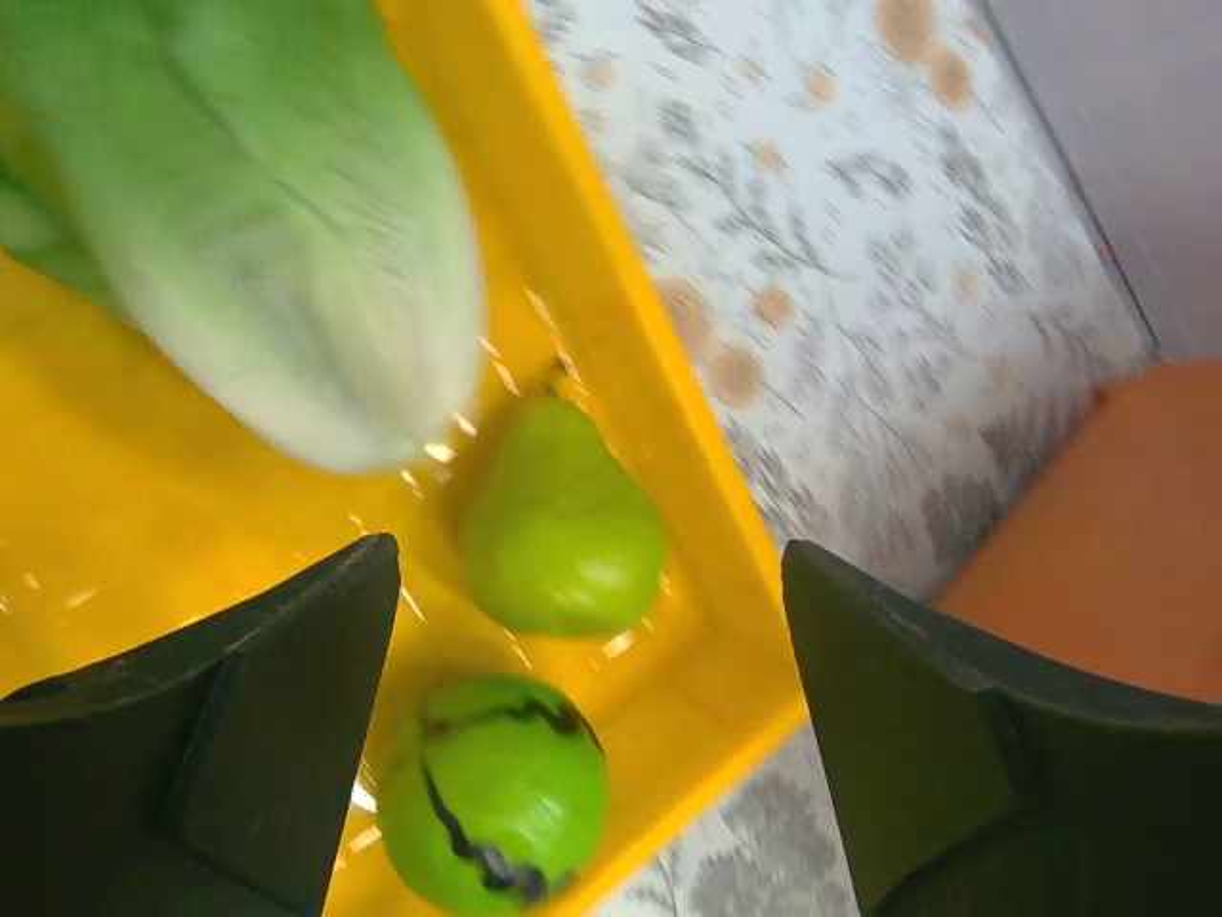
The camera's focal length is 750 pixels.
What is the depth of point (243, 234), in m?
0.17
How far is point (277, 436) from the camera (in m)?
0.20
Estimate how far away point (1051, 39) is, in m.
0.40
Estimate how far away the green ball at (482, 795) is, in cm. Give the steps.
Actual size ≈ 7.7 cm
Opposite edges: (380, 795), (608, 795)
Size in the image = 608 − 380 = 228 px
Depth = focal length × actual size ÷ size in the image = 750 × 7.7 ÷ 228 = 25.3 cm
